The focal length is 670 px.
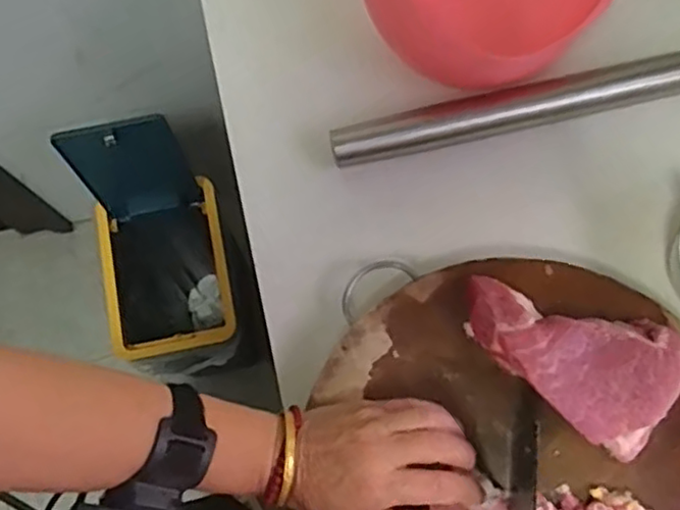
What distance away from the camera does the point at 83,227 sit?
1389 millimetres

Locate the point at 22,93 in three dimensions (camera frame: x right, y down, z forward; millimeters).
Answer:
(-444, -227, 963)

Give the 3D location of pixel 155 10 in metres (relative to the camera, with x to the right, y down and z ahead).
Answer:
(-0.248, -0.328, 0.915)

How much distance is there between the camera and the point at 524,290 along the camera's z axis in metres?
0.486

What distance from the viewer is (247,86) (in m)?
0.593

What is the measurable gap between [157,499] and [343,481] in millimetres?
107

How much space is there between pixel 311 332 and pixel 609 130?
1.008ft

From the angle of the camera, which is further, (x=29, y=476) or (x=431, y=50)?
(x=431, y=50)

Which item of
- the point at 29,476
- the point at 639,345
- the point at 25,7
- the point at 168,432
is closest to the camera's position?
the point at 29,476

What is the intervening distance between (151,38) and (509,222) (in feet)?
2.087

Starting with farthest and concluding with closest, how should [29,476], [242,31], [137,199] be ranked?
[137,199], [242,31], [29,476]

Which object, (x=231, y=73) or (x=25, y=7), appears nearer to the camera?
(x=231, y=73)

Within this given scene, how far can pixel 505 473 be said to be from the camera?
45.6 cm

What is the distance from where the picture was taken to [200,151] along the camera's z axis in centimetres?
108.5

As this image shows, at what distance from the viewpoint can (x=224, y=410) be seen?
41.9 cm

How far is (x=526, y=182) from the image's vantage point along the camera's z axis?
0.545 metres

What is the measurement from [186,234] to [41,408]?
119.8cm

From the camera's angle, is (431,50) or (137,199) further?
(137,199)

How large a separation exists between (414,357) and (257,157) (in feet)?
0.730

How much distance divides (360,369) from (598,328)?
16.7 centimetres

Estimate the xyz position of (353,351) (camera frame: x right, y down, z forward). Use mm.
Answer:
(10, 69, 481)

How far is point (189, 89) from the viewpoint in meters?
1.027

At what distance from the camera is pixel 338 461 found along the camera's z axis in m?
0.408
